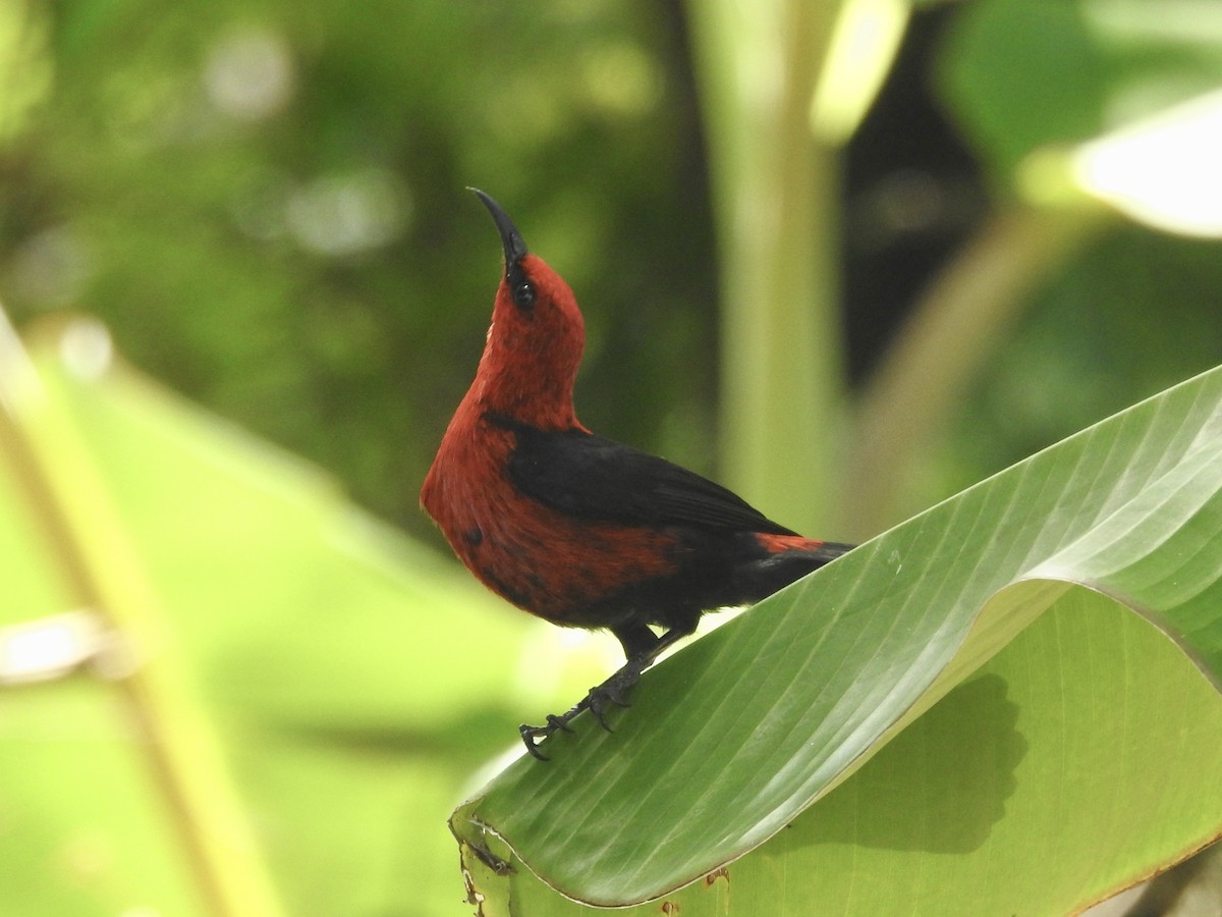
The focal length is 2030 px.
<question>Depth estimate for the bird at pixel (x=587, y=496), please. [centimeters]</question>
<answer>43.6 cm</answer>
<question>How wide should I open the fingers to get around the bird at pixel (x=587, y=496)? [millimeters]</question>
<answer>47 mm</answer>
